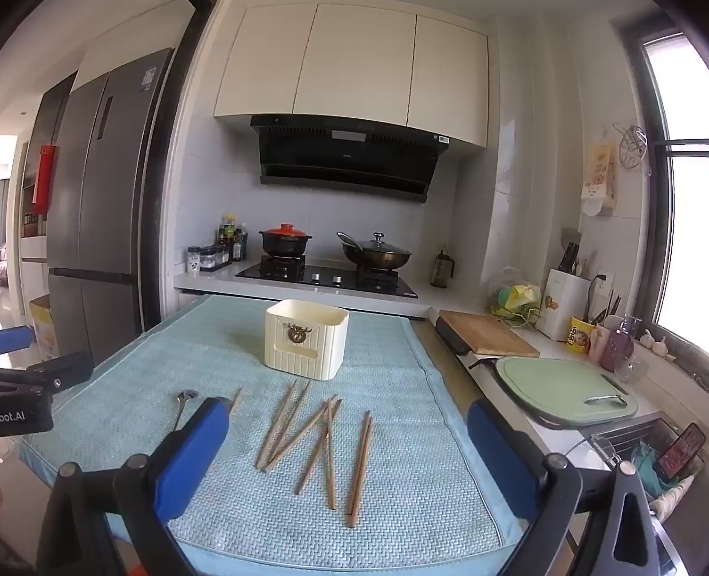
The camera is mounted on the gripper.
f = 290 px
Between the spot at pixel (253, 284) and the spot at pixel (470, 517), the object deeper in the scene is the spot at pixel (253, 284).
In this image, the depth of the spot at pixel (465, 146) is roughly 120.5 cm.
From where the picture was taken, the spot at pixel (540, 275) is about 98.1 cm away.
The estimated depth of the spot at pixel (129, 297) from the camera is 98.0 cm.
